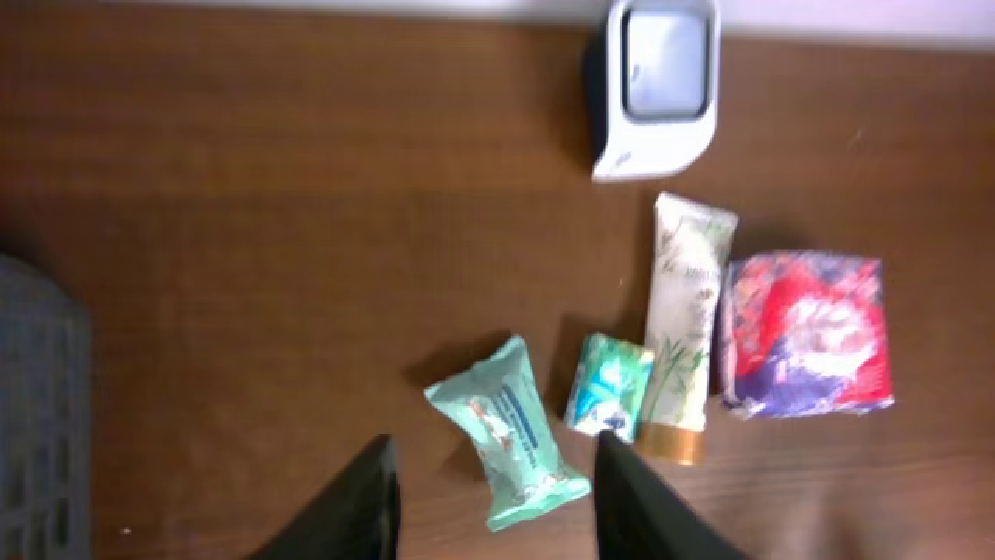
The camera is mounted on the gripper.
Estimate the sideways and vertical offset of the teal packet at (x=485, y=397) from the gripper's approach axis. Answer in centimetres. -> 1 left and 16 down
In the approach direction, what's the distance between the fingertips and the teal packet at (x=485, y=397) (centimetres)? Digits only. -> 22
